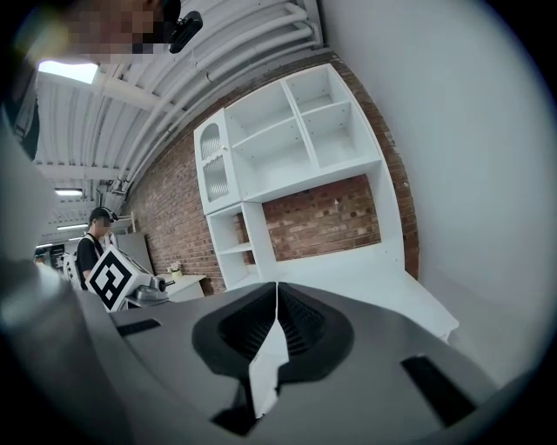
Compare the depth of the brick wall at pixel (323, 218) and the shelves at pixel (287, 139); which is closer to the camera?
shelves

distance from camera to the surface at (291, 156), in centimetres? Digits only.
79.0

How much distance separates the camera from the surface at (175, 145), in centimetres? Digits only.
130.4

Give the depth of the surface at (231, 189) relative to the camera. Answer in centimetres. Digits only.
66.4

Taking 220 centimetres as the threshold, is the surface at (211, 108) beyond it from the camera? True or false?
false

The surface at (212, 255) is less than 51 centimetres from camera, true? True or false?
false

